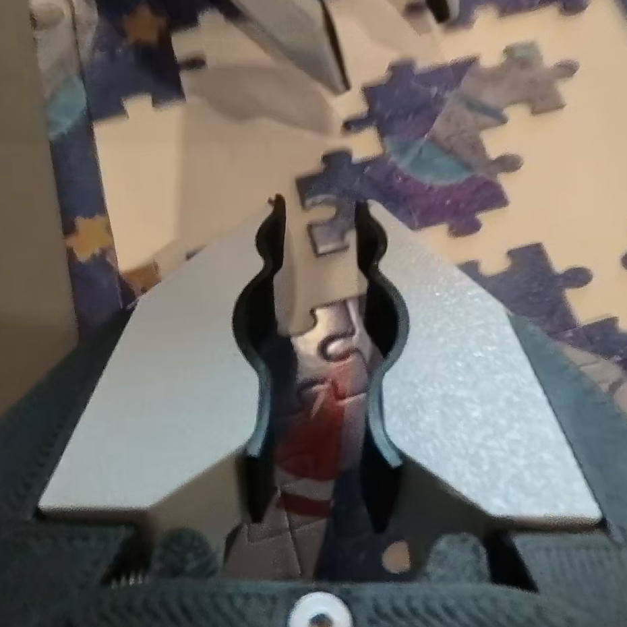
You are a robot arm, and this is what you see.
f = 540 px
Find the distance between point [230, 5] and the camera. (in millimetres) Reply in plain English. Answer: That's 184 millimeters.
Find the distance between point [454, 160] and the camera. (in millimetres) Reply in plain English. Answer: That's 169 millimeters.
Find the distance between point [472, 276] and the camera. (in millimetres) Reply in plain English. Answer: That's 160 millimeters.
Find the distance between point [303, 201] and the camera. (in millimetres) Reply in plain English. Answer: That's 168 millimeters.
